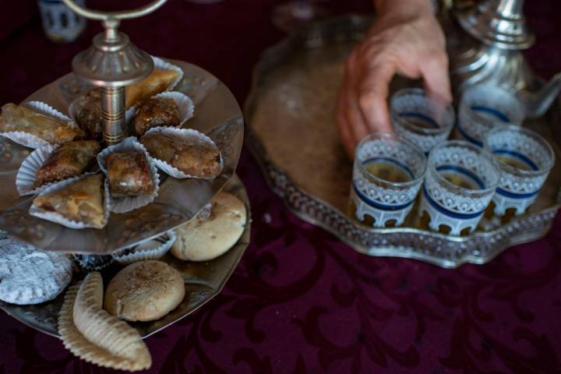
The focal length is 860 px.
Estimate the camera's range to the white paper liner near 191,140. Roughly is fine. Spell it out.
fifty-eight centimetres
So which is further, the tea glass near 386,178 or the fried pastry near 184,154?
the tea glass
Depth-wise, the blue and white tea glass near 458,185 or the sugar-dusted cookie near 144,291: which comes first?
the sugar-dusted cookie
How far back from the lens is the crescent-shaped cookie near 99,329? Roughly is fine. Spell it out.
fifty-three centimetres
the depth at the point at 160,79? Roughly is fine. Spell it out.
sixty-one centimetres
